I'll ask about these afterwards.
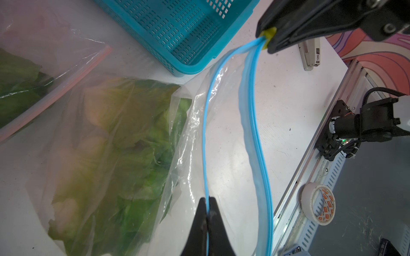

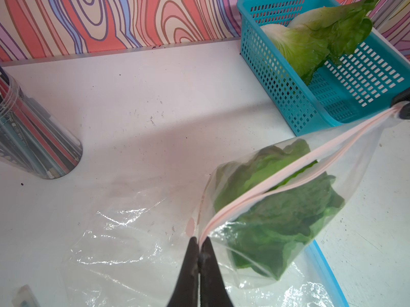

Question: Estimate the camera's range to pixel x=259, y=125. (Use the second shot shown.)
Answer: 38.5 cm

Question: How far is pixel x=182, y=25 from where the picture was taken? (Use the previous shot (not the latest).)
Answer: 34.8 cm

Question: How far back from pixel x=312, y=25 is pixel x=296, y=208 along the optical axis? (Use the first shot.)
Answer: 27.4 cm

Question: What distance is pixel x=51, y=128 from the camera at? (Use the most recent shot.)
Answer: 23.0 cm

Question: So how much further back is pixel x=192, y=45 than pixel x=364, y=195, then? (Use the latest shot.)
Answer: 11.6 cm

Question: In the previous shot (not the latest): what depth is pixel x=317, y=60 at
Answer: 42.6 cm

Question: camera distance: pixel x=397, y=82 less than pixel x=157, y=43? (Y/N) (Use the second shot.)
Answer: Y

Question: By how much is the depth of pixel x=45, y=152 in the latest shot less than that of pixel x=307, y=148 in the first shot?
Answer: 17.5 cm

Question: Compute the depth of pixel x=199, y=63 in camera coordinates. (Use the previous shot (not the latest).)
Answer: 24.0 cm

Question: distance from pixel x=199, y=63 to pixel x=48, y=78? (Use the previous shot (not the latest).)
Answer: 22.0 cm

